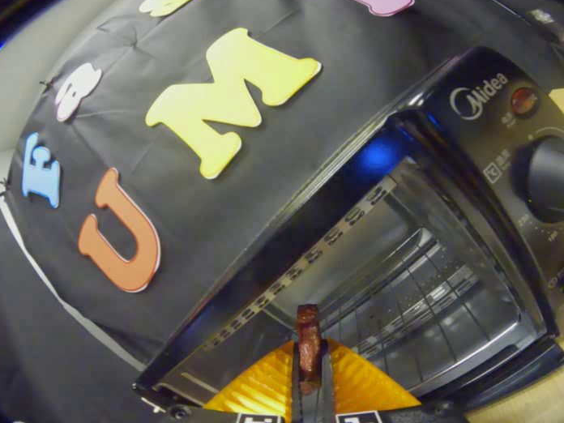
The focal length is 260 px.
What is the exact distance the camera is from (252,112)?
495 mm

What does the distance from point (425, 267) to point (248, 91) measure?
0.49m

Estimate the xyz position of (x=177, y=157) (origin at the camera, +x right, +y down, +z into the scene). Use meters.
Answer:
(-0.235, -0.142, 0.538)

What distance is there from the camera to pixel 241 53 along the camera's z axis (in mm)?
487

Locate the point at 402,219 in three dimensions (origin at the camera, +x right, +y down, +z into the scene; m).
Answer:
(0.134, 0.008, 0.271)

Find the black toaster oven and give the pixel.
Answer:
(475, 105)

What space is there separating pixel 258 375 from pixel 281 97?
0.52 meters

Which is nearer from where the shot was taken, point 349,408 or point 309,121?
point 349,408

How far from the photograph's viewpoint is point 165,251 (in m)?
0.56

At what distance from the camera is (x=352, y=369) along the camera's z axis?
92 mm

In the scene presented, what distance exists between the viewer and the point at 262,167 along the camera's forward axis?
0.50 m

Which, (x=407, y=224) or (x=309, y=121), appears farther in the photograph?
(x=309, y=121)

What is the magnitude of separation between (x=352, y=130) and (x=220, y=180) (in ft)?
0.93

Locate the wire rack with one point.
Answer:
(426, 292)

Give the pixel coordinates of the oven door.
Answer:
(503, 377)

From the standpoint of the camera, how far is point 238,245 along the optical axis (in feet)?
1.72

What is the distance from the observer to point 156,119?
0.55 meters

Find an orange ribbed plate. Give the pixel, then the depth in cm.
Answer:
(264, 386), 8.2 cm

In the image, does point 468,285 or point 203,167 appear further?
point 203,167

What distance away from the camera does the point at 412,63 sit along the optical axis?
15.93 inches

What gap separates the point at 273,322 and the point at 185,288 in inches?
12.89
